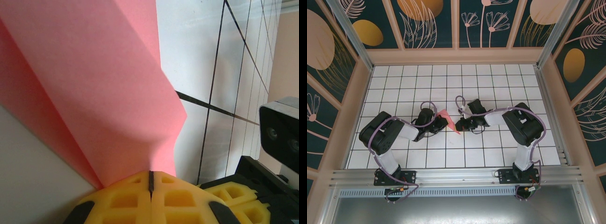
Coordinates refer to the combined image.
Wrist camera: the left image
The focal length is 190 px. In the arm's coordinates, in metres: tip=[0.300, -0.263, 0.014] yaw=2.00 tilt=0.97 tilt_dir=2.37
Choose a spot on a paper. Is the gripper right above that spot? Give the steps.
Paper: pixel (94, 84)
Where the gripper would land: (140, 176)
Gap right in the picture ~ -0.027 m
Gap up in the picture ~ 0.047 m
Picture right, in the arm's axes = (cos(yaw), sin(yaw)) = (cos(2.00), sin(2.00)) = (-0.416, 0.909)
Picture up, in the arm's axes = (-sin(yaw), cos(yaw)) = (-0.909, -0.416)
Move = gap right * picture right + gap up * picture up = -0.027 * (-0.416, 0.909) + 0.047 * (-0.909, -0.416) = (-0.031, -0.044) m
Target = tip + move = (0.300, -0.263) + (-0.031, -0.044) = (0.269, -0.307) m
Length of the move = sqrt((-0.031)**2 + (-0.044)**2) = 0.054 m
Lined up (within 0.02 m)? 0.054 >= 0.02, so no
